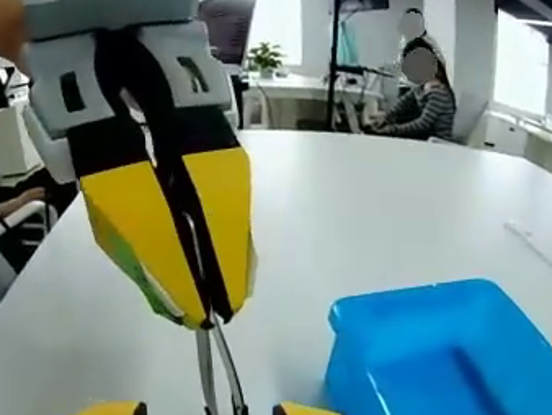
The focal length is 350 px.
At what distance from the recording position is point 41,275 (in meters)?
0.235

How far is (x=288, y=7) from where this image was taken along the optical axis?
12.824 ft

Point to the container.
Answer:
[365, 350]

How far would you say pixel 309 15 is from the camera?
397.9 cm

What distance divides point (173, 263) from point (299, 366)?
13.7 centimetres

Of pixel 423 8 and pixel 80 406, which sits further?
pixel 423 8

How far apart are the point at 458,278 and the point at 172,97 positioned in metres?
0.284

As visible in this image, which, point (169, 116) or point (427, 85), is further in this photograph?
point (427, 85)

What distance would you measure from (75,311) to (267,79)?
2803 millimetres

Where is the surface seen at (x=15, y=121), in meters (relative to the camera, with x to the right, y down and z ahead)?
(-2.350, -0.898, 2.476)

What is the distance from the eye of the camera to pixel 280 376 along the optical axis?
177 millimetres

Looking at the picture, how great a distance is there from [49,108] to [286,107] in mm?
3028

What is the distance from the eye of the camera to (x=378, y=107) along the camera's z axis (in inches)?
90.68

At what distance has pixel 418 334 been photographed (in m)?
0.185

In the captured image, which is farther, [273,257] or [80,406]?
[273,257]

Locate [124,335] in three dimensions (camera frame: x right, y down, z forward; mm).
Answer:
(-94, 80, 191)

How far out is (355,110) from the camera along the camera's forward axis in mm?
2300

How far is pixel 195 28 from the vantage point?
0.461ft

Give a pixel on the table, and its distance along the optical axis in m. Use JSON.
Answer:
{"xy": [407, 209], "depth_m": 0.414}
